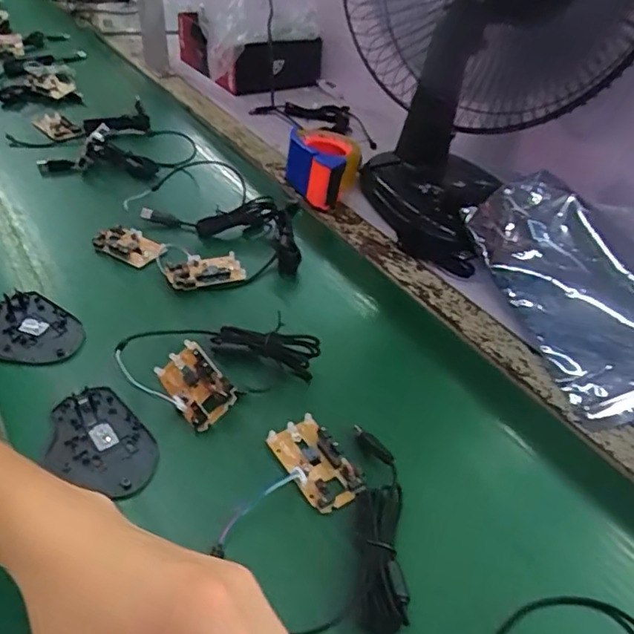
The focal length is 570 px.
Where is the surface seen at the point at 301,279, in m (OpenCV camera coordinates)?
(-0.017, -0.043, 0.644)

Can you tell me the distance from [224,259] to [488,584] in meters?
0.412

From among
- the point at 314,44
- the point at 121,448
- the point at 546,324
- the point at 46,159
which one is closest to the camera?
the point at 121,448

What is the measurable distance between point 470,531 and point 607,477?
12.2 centimetres

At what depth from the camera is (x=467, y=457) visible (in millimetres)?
472

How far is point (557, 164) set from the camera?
77.8cm

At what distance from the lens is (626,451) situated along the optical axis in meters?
0.479

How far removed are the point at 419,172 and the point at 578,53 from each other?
224 millimetres

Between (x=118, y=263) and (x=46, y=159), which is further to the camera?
(x=46, y=159)

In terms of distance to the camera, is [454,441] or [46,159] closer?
[454,441]

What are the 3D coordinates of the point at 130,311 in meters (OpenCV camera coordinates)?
(-0.200, -0.006, 0.607)

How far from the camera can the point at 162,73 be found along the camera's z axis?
114.1cm

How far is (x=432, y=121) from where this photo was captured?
642 millimetres

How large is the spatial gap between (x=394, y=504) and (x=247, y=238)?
39.5 cm

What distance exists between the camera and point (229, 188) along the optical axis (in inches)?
32.68

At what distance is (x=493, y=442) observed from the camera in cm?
47.8

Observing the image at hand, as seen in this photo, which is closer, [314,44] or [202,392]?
[202,392]

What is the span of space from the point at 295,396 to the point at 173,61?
3.405 feet

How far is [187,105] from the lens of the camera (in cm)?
105.9

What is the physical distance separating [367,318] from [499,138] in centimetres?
31.2

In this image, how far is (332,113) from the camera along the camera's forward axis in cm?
103.7

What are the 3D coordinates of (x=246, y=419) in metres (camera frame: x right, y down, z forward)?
(-0.058, 0.085, 0.471)

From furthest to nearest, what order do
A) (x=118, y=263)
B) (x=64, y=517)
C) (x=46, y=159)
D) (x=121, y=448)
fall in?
(x=46, y=159), (x=118, y=263), (x=121, y=448), (x=64, y=517)
